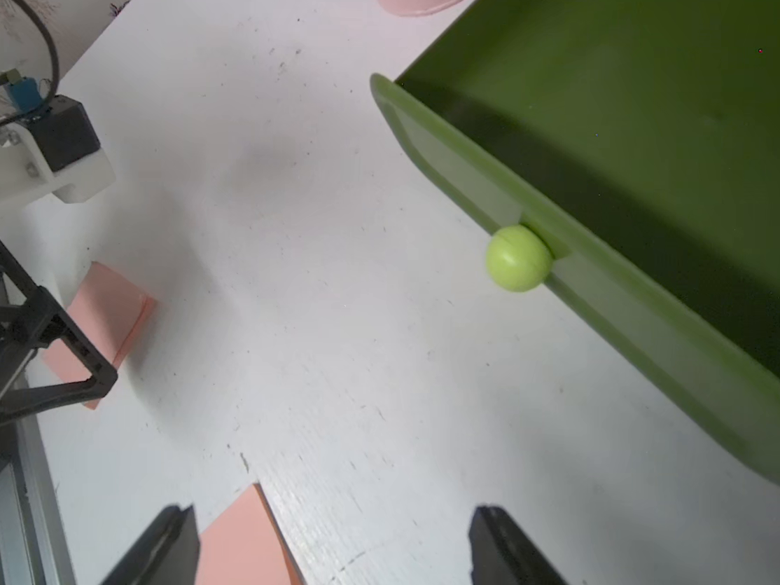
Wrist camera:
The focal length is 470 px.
Looking at the gripper, is the round knob off to its left or its right?
Right.
Operator here: in the gripper camera, should I jog up or down to aim at the round knob?
Up.
Along the approach vector, what's the offset from the TCP to the round knob? Roughly is fine.
4 in.
